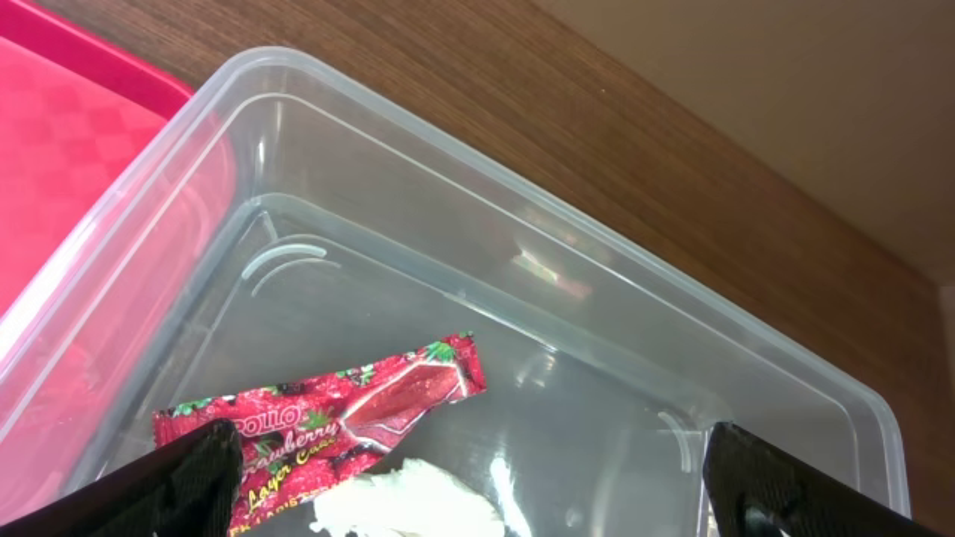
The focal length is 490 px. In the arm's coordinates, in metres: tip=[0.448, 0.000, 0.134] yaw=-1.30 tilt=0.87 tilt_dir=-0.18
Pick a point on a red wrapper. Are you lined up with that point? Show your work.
Red wrapper: pixel (330, 410)
Where the gripper would land if it went straight down: (343, 436)
Offset right in the picture ≈ -0.006 m
Offset up in the picture ≈ 0.010 m
Picture right, in the arm's axes = (cos(yaw), sin(yaw)) = (cos(-1.30), sin(-1.30)) = (0.267, -0.964)
Picture up, in the arm's axes = (-sin(yaw), cos(yaw)) = (0.964, 0.267)
Move = offset right × picture right + offset up × picture up = -0.006 × (0.267, -0.964) + 0.010 × (0.964, 0.267) = (0.008, 0.008) m
New position = tip + move = (0.448, 0.000) + (0.008, 0.008) = (0.456, 0.008) m
Distance to move = √(0.008² + 0.008²) = 0.011 m
Lined up (within 0.02 m)? 0.011 < 0.02, so yes
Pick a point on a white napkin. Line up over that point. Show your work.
White napkin: pixel (403, 500)
Where the gripper would land if it went straight down: (343, 436)
Offset right in the picture ≈ 0.026 m
Offset up in the picture ≈ -0.024 m
Picture right, in the arm's axes = (cos(yaw), sin(yaw)) = (cos(-1.30), sin(-1.30)) = (0.267, -0.964)
Picture up, in the arm's axes = (-sin(yaw), cos(yaw)) = (0.964, 0.267)
Move = offset right × picture right + offset up × picture up = 0.026 × (0.267, -0.964) + (-0.024) × (0.964, 0.267) = (-0.016, -0.031) m
New position = tip + move = (0.448, 0.000) + (-0.016, -0.031) = (0.432, -0.031) m
Distance to move = √((-0.016)² + (-0.031)²) = 0.035 m
Lined up already (within 0.02 m)? 0.035 ≥ 0.02, so no
